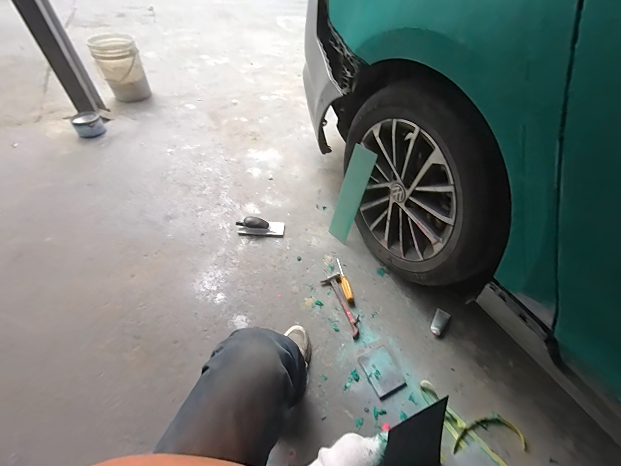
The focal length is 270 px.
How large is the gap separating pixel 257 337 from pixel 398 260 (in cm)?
66.9

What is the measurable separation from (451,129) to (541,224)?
26.9 centimetres

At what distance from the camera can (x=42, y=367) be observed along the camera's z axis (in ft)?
2.631

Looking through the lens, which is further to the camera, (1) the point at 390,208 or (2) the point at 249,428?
(1) the point at 390,208

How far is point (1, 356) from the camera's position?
0.811m

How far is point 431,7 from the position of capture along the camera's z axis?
57.9cm

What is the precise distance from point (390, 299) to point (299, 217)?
20.59 inches

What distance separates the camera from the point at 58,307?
91.9 cm

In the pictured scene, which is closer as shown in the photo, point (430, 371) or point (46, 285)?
point (430, 371)

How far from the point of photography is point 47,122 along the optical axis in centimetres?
178.2

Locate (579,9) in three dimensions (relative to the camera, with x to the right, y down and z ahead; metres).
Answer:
(0.385, -0.320, 0.387)

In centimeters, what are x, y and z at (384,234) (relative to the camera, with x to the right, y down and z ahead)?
(26.8, 0.6, 98.4)

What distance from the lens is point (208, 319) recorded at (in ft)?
2.970

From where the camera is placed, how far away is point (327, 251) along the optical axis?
1.104m

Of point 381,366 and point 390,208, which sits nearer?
point 381,366

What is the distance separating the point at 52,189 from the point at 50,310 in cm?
69.2

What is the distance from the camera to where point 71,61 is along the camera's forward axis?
1534 mm

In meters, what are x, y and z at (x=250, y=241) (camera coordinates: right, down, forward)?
(-0.249, 0.037, 1.128)

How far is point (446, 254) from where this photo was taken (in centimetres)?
74.5

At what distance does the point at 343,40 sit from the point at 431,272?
0.788m

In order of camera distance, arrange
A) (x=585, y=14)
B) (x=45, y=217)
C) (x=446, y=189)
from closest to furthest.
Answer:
1. (x=585, y=14)
2. (x=446, y=189)
3. (x=45, y=217)

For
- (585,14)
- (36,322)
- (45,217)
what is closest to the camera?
(585,14)

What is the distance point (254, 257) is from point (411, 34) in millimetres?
848
